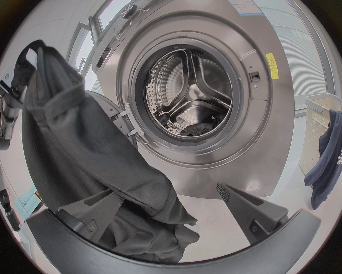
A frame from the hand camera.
How far away does the spot at (238, 100) sit from the point where this was shot in centimetres? Roughly is fine. Answer: Approx. 16 centimeters.
What's the straight distance from the spot at (251, 88) over to the spot at (144, 110) in centimetres? Roughly is fine. Answer: Approx. 33 centimeters.
For this image, determine the depth of the spot at (144, 110). Measure in centimetres. Roughly is fine. Answer: Approx. 33 centimeters.
Which of the spot at (199, 71) or the spot at (251, 88) is the shorter distance from the camera? Answer: The spot at (251, 88).
Estimate how far from the lens the spot at (167, 154) is. Measure in centimetres. Roughly is fine. Answer: Approx. 35 centimeters.
